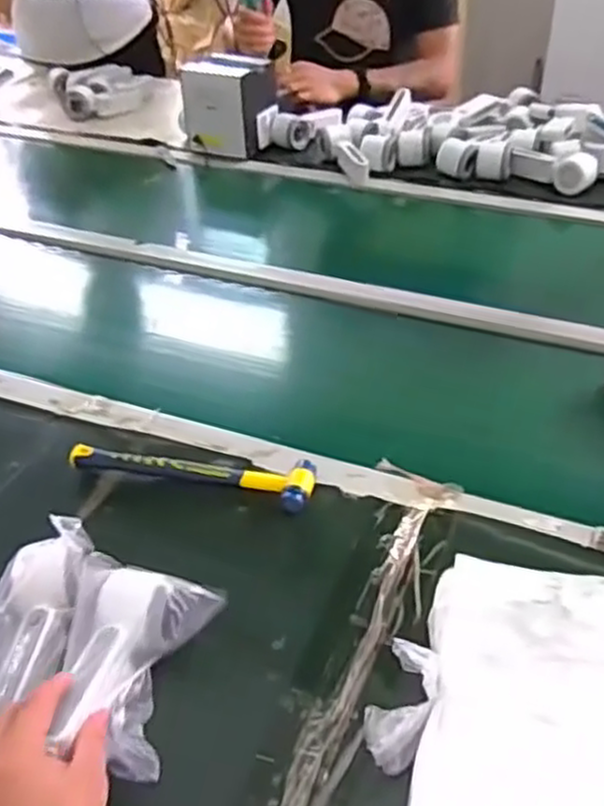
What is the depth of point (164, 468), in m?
0.72
